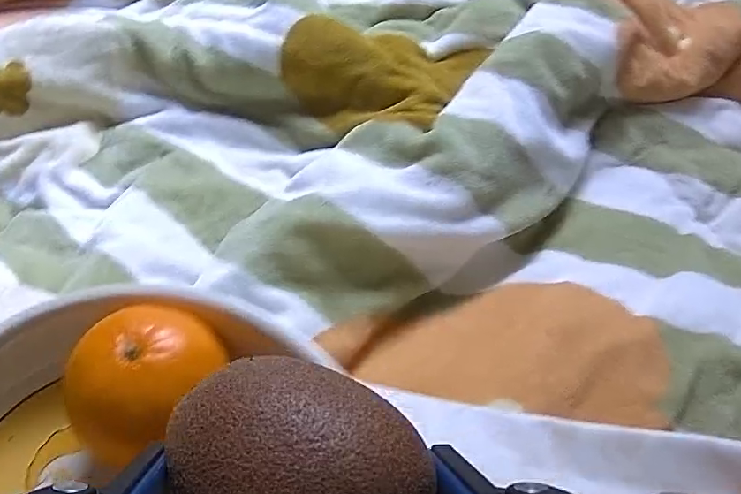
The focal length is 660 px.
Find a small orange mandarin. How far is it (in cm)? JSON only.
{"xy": [132, 368], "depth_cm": 19.8}
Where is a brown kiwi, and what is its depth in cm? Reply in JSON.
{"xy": [303, 481], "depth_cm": 11.1}
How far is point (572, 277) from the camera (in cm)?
43.8
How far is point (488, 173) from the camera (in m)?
0.44
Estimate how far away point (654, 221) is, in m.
0.48
